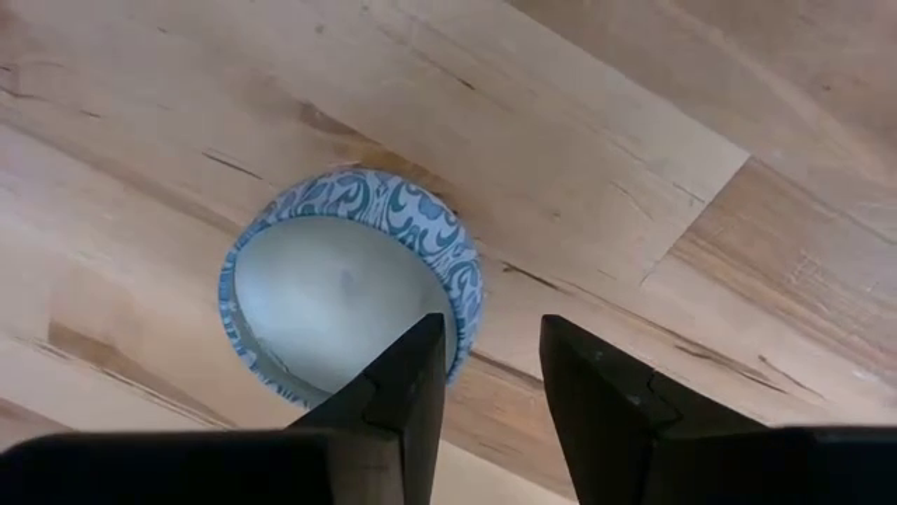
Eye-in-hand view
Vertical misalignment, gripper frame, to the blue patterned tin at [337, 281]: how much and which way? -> up: 1.0 centimetres
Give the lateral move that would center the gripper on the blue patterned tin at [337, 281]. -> left: 4.1 centimetres
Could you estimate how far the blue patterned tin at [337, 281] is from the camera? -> approximately 11.3 centimetres
